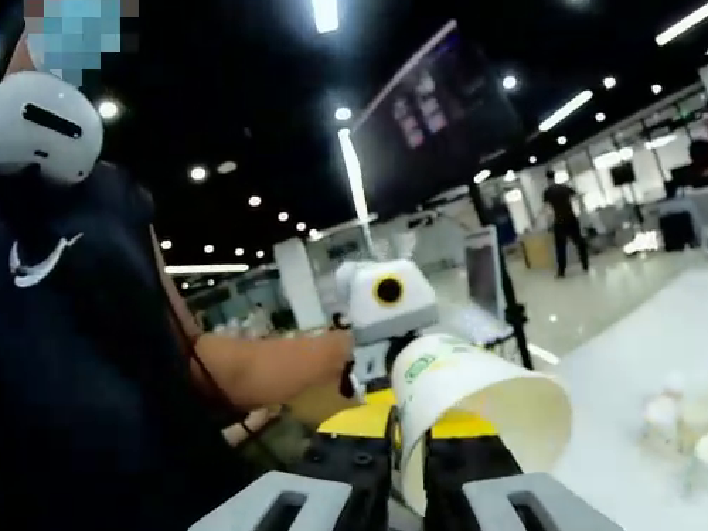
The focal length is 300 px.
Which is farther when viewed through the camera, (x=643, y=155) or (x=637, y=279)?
(x=643, y=155)

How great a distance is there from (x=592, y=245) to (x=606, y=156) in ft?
5.726

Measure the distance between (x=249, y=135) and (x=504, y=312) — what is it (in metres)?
3.002

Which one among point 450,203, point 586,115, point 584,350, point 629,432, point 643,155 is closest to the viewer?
point 629,432

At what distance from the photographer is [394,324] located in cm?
25.1

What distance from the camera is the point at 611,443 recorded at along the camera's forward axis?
279mm

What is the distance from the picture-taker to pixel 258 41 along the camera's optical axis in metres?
1.649

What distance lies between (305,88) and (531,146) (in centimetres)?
462.4

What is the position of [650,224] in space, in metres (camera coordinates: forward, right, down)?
(3.025, 4.703, -0.727)

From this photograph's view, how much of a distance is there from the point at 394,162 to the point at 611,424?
833 millimetres

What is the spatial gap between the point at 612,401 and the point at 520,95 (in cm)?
415.9

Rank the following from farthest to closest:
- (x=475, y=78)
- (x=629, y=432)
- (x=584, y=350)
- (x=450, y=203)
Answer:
(x=450, y=203) → (x=584, y=350) → (x=475, y=78) → (x=629, y=432)

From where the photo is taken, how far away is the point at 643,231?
3.240m

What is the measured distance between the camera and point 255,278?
6245mm

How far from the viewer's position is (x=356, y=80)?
2.383m

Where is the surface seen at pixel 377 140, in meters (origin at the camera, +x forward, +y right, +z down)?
(0.862, 0.062, -0.381)

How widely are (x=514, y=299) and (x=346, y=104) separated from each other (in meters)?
2.695

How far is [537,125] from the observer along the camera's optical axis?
3847 millimetres

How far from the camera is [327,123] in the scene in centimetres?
303.3

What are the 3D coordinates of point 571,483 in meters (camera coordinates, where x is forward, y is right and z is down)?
(0.260, 0.297, 0.321)

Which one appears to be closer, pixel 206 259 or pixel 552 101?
pixel 552 101

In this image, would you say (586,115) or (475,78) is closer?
(475,78)

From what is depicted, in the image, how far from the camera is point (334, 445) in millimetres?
84
